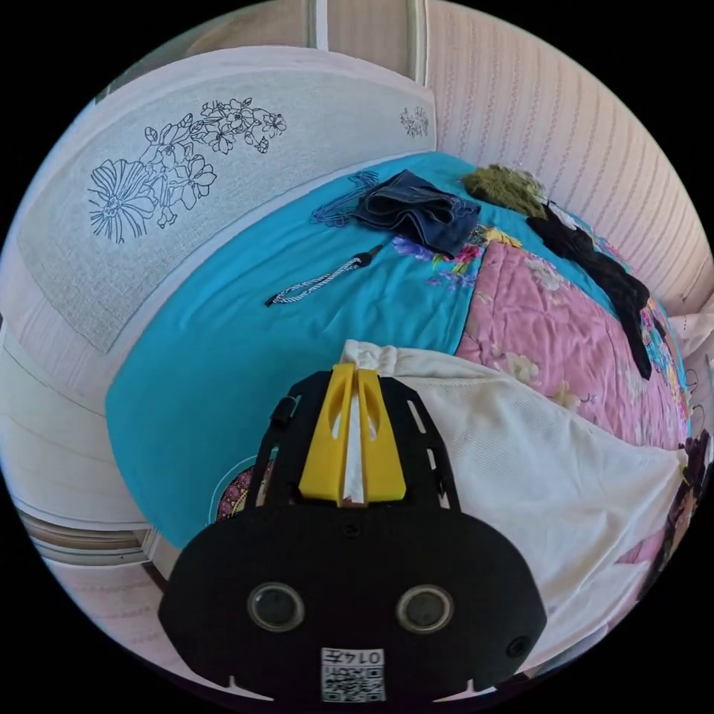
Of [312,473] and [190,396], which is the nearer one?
[312,473]

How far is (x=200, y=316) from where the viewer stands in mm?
290

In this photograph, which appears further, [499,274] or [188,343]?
[499,274]

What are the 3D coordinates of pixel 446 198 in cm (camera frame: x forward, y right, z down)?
(28.7, 15.7, -29.8)

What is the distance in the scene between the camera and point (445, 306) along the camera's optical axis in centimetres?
30.7

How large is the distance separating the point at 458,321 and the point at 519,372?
118 millimetres

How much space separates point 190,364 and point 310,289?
22.1 centimetres

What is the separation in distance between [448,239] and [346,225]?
223 millimetres

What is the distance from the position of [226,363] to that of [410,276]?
32.2 centimetres

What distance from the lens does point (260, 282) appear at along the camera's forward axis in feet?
1.067

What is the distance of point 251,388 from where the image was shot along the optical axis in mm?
245

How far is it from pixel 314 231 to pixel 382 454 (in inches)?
18.62

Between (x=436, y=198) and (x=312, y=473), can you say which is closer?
(x=312, y=473)

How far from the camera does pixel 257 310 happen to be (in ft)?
0.979

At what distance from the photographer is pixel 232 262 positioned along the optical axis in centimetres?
33.4

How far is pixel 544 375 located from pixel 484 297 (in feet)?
0.543

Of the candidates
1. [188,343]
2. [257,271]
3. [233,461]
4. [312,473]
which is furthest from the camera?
[257,271]

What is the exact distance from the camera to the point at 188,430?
8.47 inches

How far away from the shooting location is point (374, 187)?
461mm

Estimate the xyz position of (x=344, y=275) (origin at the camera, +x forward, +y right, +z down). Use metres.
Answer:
(0.335, -0.025, -0.151)

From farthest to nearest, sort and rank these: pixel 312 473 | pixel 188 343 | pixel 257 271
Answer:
pixel 257 271 → pixel 188 343 → pixel 312 473

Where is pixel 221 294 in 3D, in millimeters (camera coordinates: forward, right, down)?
(311, -244, -125)

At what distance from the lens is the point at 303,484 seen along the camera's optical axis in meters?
0.061
